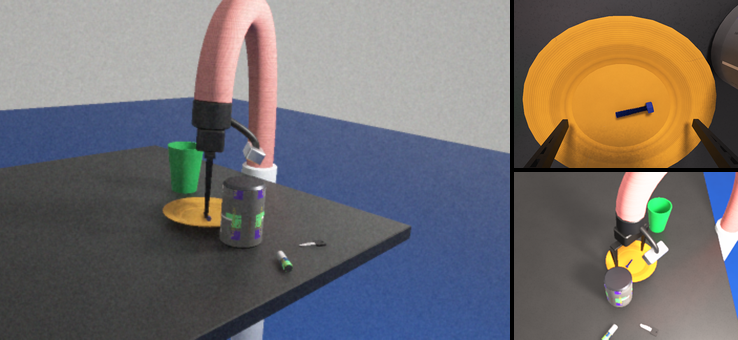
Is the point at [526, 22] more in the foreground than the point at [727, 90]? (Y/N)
Y
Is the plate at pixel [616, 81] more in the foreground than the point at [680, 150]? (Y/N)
Y
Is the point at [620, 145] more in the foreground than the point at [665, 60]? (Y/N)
N
